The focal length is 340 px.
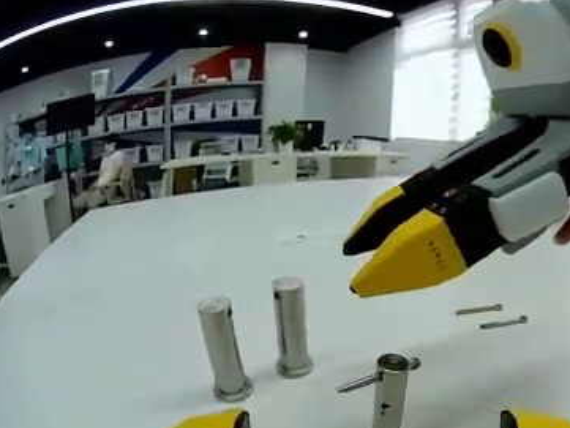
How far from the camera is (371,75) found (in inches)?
188.43

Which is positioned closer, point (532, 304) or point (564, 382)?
point (564, 382)

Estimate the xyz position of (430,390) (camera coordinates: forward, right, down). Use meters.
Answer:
(0.173, 0.088, 0.111)

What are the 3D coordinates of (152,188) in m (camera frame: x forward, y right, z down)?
(5.062, -2.143, -0.459)

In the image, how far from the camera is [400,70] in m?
4.100

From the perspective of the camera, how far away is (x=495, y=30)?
11.7 centimetres

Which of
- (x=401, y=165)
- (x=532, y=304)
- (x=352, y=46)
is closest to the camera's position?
(x=532, y=304)

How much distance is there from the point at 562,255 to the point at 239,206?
665mm

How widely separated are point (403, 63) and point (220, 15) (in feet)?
9.987

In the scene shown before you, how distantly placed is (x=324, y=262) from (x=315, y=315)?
12.4 cm

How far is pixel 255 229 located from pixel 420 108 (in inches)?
150.56

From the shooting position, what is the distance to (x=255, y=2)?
432.7cm

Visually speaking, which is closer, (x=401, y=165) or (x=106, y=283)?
(x=106, y=283)

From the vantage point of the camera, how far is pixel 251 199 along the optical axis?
83.9 centimetres

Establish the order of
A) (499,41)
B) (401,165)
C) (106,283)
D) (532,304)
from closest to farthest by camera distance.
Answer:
(499,41) → (532,304) → (106,283) → (401,165)

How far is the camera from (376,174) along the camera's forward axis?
3.337 meters

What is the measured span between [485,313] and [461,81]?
356.1 cm

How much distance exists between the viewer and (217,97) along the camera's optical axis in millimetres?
5156

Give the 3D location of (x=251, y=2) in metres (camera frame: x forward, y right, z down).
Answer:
(4.335, -0.705, -3.203)

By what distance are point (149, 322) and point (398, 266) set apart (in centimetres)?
24.3

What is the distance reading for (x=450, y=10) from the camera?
303.9 centimetres

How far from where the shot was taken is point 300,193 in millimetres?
914

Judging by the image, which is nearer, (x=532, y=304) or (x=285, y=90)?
(x=532, y=304)
